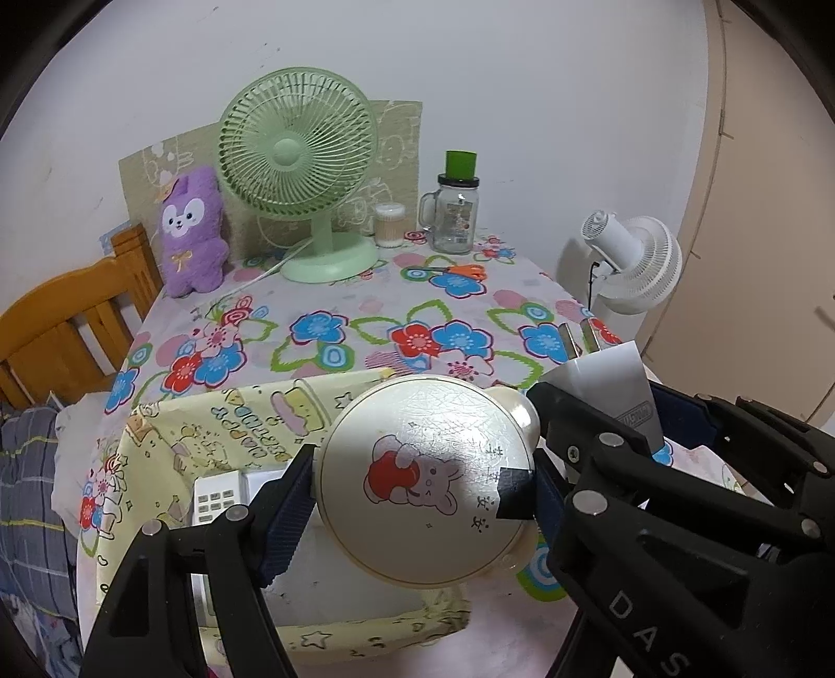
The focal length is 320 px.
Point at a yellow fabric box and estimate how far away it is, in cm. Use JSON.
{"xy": [235, 418], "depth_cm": 18.3}
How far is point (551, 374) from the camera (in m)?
0.111
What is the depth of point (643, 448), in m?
0.070
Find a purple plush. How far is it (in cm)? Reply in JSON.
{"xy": [190, 229], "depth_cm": 38.9}
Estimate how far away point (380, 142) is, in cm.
49.6
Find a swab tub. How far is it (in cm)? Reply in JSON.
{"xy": [390, 225], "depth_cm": 54.3}
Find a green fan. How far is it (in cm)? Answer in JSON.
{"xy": [298, 150], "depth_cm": 29.2}
